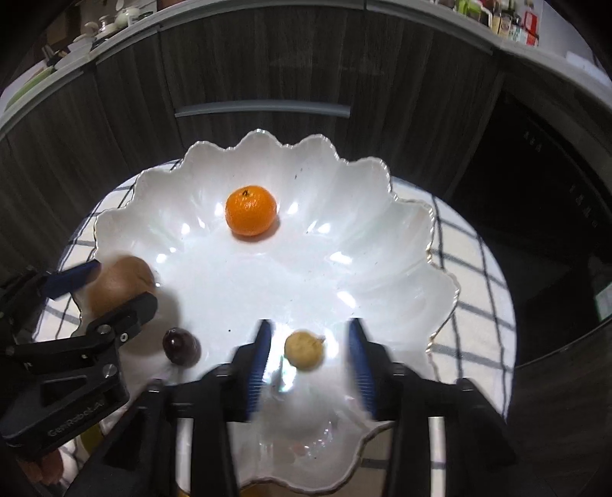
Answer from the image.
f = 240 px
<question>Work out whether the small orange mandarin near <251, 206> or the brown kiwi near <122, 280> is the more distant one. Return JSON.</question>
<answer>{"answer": "small orange mandarin"}</answer>
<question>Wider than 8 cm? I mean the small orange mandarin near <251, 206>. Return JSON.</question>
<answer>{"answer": false}</answer>
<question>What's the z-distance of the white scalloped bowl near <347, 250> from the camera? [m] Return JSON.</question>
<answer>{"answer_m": 0.204}</answer>
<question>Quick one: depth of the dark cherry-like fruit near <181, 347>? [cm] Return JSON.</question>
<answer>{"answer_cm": 13.9}</answer>
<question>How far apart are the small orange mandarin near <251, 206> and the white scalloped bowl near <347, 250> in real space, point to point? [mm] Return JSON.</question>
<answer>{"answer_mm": 91}</answer>
